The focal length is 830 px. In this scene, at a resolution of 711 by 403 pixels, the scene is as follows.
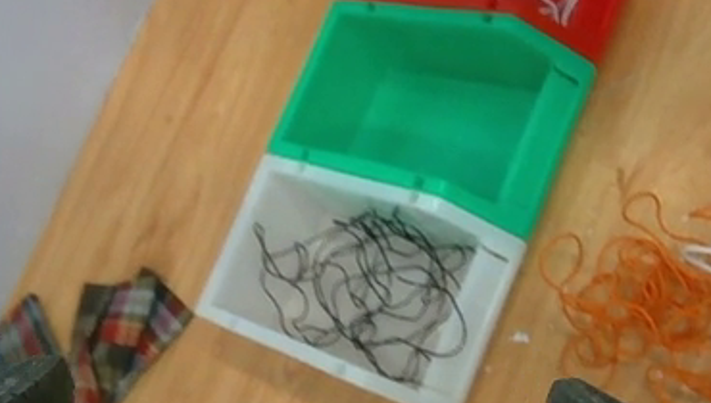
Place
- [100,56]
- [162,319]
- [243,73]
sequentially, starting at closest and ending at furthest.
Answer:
[162,319], [243,73], [100,56]

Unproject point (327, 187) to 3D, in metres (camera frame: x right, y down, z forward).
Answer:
(-0.019, -0.008, 0.543)

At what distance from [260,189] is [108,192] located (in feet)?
0.803

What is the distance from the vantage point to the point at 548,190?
1.808ft

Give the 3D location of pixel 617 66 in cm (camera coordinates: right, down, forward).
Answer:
(17.0, -8.7, 56.3)

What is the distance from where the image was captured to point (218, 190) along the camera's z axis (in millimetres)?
689

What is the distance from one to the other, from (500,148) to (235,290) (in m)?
0.205

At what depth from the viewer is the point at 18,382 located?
4.82 inches

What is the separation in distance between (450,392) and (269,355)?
0.164m

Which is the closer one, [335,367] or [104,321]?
[335,367]

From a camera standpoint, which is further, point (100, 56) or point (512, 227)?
point (100, 56)

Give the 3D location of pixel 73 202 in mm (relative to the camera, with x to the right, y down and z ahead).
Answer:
(-265, 1, 768)

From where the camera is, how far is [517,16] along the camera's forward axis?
52.3cm

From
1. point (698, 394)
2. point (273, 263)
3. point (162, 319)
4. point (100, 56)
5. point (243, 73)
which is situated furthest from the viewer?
point (100, 56)

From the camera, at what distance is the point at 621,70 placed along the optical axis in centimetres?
56.1

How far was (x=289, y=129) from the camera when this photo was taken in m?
0.573

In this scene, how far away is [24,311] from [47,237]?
0.078m

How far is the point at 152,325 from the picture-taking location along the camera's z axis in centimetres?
65.7

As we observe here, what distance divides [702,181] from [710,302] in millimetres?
76

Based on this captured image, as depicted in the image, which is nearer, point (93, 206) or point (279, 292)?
point (279, 292)

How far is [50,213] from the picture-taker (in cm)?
78.0

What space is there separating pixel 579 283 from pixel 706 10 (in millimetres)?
193

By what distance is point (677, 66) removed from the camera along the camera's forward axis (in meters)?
0.544
